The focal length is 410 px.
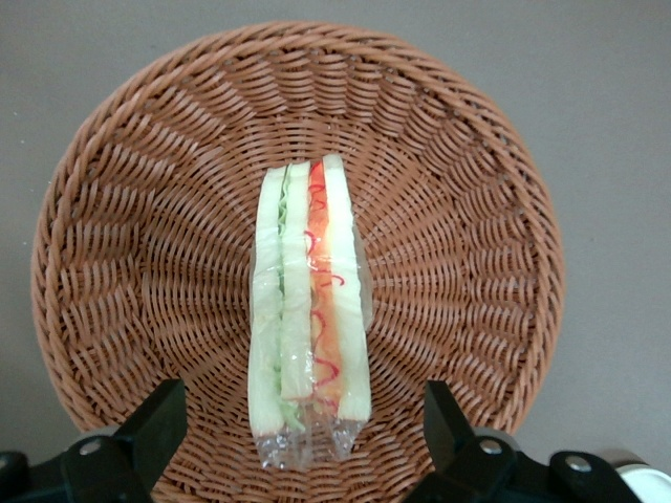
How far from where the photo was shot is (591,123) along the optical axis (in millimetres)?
279

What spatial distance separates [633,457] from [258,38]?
39.2 cm

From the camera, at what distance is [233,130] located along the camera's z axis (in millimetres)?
253

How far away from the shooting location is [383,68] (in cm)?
21.6

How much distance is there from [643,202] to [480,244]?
0.132 m

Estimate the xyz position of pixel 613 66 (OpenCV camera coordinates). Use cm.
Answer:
(18.7, -13.0, 27.5)

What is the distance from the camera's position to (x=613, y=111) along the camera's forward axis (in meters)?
0.279

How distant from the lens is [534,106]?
27.5 cm

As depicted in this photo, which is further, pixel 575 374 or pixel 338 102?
pixel 575 374

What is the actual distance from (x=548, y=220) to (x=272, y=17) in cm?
21.1

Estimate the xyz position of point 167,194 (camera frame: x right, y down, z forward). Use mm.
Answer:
(-109, -40, 258)

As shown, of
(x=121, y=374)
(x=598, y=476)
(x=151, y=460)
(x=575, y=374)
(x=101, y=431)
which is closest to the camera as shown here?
(x=598, y=476)

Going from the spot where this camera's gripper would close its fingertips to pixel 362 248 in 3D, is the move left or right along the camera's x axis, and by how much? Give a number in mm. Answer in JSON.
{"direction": "right", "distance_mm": 24}

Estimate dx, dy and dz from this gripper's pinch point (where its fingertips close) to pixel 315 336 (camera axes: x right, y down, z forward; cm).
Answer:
(0.3, -2.0, 0.0)

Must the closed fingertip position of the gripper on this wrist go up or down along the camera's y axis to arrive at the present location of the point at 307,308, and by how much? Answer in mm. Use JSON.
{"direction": "up", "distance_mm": 31}

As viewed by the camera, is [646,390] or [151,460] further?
[646,390]

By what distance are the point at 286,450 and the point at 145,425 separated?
0.058m

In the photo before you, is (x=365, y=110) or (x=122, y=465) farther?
(x=365, y=110)

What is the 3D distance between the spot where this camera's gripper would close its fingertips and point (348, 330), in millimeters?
28

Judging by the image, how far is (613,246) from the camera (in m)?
0.290

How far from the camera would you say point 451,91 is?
211mm

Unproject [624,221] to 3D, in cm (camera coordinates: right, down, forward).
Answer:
(20.4, -2.5, 28.8)

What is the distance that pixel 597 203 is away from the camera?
0.286m

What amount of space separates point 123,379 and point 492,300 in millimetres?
235

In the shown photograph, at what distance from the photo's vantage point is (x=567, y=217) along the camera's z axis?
0.938ft

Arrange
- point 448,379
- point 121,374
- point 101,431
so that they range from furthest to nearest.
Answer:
point 448,379, point 121,374, point 101,431
